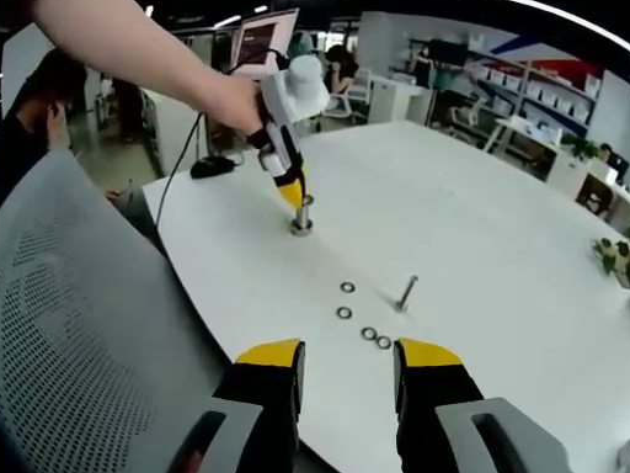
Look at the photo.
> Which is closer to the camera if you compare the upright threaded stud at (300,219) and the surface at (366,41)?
The upright threaded stud at (300,219).
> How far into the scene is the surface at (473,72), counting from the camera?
~3597 millimetres.
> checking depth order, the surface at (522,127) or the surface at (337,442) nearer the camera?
The surface at (337,442).
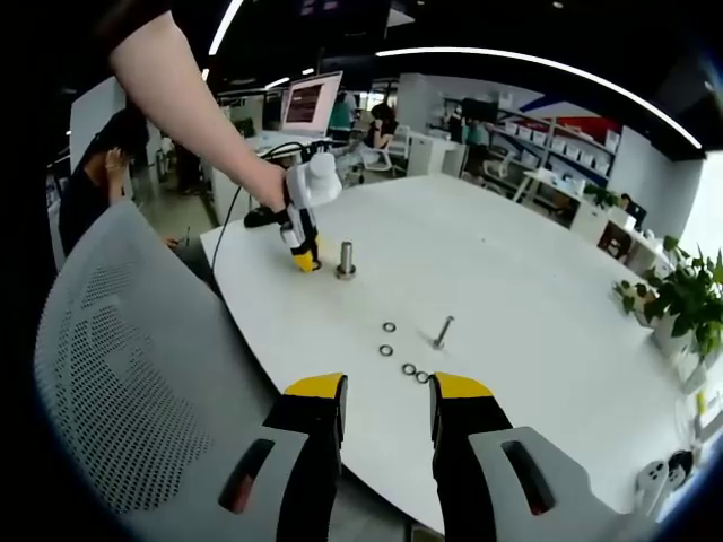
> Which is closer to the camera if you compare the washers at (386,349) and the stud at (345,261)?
The washers.
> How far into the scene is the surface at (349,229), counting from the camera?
~568 millimetres.
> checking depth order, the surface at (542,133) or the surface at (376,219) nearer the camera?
The surface at (376,219).
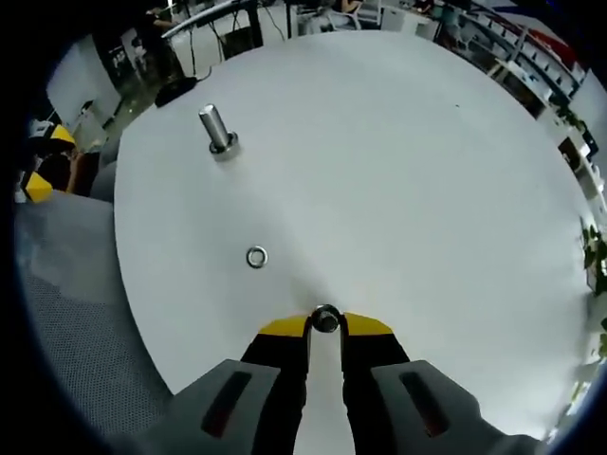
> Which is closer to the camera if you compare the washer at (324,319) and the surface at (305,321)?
The surface at (305,321).
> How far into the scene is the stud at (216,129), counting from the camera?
~168 millimetres.
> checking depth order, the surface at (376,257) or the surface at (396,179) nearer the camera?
The surface at (376,257).
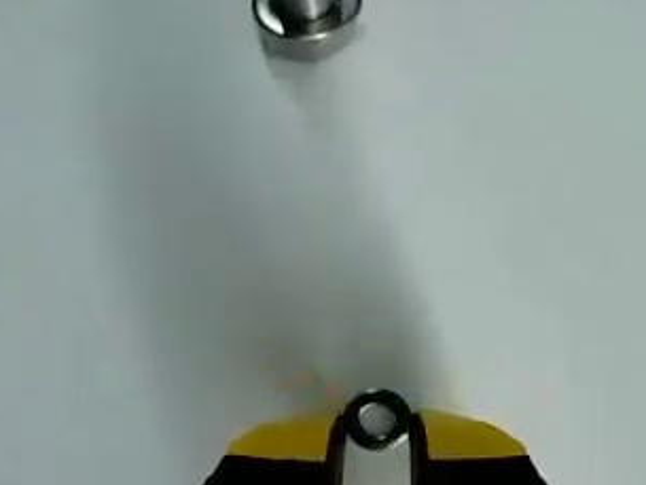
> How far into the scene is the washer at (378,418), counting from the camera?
~122 millimetres.
